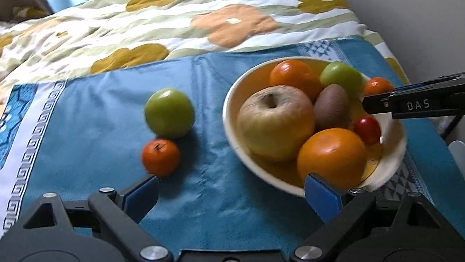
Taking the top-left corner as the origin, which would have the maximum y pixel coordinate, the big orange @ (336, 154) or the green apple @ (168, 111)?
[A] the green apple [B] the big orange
B
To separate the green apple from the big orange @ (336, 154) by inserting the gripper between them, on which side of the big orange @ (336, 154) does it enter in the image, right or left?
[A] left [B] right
A
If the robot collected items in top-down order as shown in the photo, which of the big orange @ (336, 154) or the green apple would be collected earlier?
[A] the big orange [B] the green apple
B
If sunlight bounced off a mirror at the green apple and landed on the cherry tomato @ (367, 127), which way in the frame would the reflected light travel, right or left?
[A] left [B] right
B
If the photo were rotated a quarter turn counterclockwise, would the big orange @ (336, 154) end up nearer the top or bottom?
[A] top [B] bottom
A
